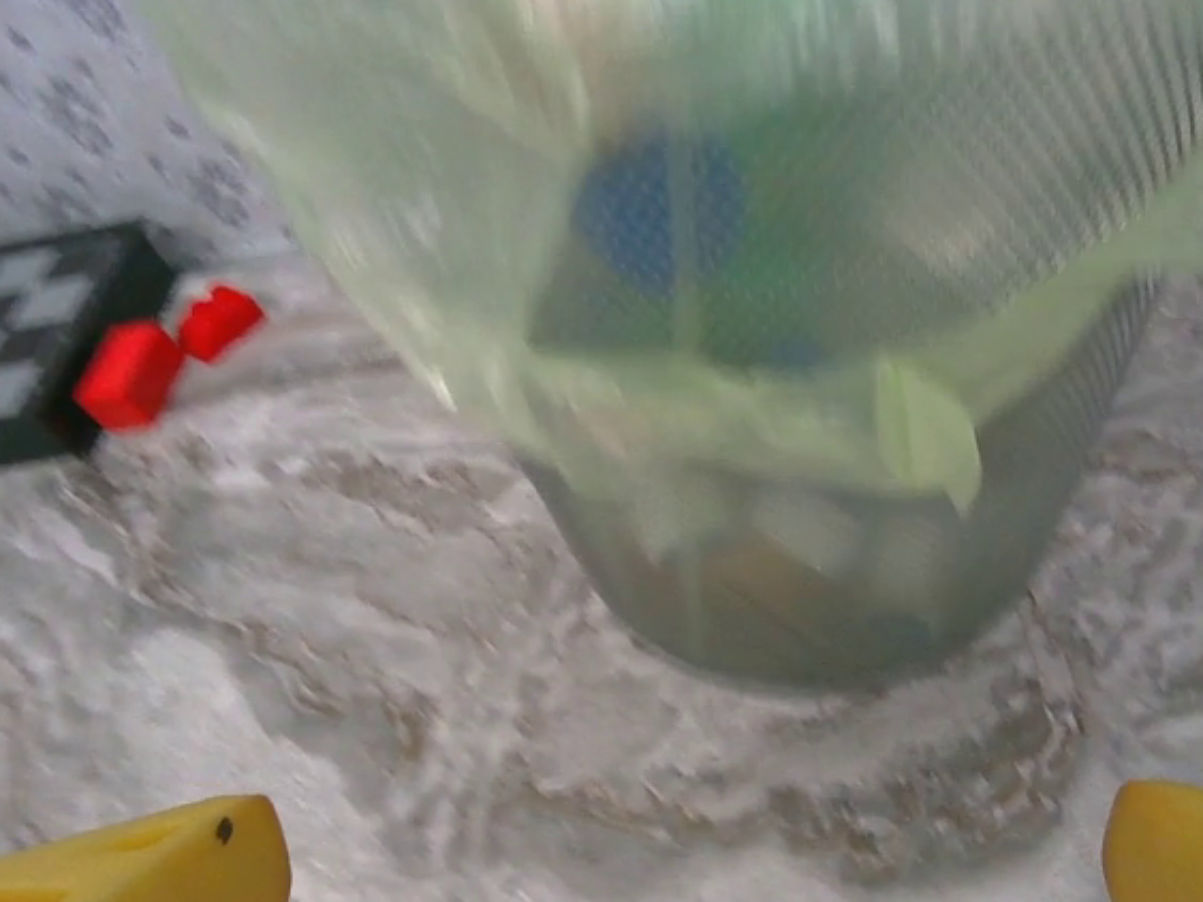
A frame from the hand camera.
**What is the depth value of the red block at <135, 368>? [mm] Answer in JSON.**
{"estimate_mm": 478}

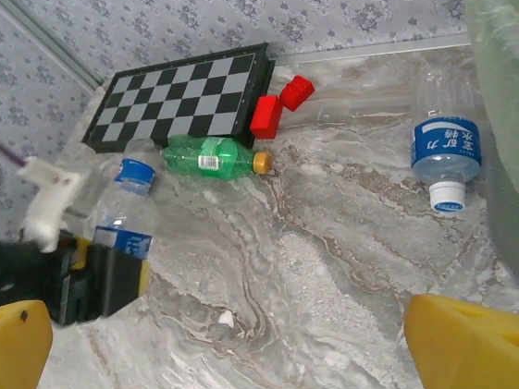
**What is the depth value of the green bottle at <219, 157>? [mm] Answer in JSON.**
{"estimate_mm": 498}

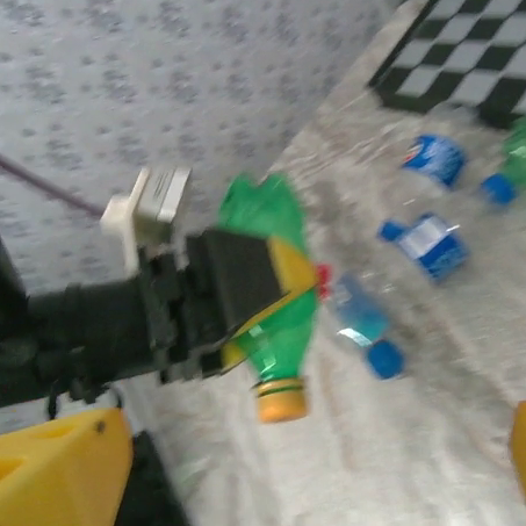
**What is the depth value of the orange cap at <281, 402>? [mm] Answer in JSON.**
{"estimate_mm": 254}

